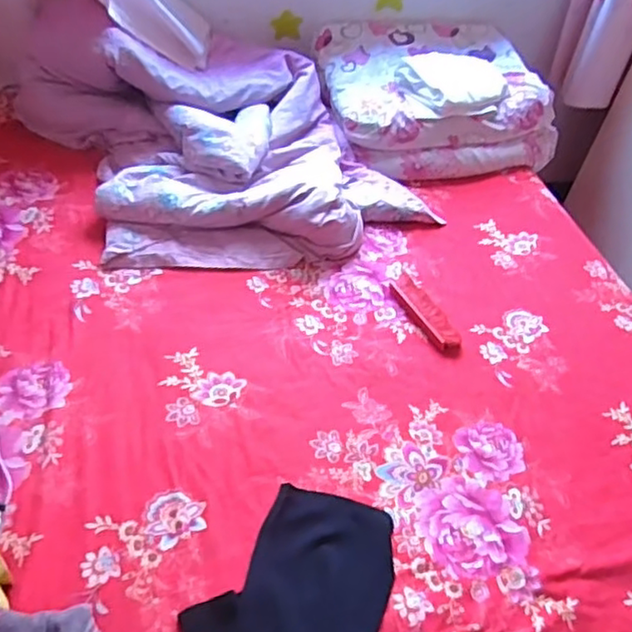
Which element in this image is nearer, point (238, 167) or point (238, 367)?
point (238, 367)

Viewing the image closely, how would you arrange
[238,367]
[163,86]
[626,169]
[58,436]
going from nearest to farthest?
[58,436]
[238,367]
[163,86]
[626,169]

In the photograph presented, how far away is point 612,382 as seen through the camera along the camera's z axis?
49.55 inches

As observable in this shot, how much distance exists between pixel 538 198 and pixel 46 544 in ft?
4.436

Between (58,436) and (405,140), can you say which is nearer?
(58,436)

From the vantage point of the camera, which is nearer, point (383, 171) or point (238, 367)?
point (238, 367)

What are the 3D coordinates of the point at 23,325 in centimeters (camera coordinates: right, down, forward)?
(-55.4, 1.9, 123.7)

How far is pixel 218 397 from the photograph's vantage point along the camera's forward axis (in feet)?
3.763

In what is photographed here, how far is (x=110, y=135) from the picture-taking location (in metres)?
1.590

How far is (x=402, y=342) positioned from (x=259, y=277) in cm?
33.8

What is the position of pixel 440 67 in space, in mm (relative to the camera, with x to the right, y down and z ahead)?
(325, -647, 1665)

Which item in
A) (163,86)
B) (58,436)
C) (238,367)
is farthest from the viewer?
(163,86)

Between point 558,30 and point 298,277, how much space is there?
1182mm

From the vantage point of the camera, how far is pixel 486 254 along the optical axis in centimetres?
150.7

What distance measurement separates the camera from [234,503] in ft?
3.305

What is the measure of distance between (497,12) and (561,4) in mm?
193

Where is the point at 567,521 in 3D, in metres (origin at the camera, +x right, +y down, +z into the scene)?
(0.422, 0.346, 1.041)

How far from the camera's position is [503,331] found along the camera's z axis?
1.336 meters

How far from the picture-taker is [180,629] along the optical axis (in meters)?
0.871

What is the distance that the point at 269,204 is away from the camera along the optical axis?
1.377 metres

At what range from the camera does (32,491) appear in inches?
38.85

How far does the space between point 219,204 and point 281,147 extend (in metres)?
0.268

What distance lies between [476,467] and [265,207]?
0.691 m
